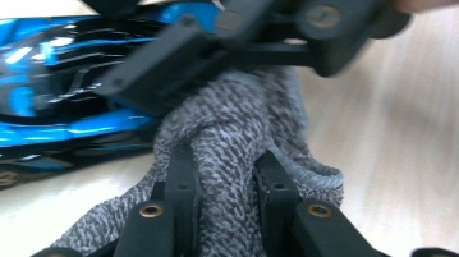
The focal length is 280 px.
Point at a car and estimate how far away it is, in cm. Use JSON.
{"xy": [18, 123], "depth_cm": 9.6}
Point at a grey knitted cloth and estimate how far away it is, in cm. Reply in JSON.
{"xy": [241, 119], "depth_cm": 7.9}
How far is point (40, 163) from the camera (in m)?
0.100
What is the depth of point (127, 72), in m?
0.081
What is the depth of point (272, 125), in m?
0.091
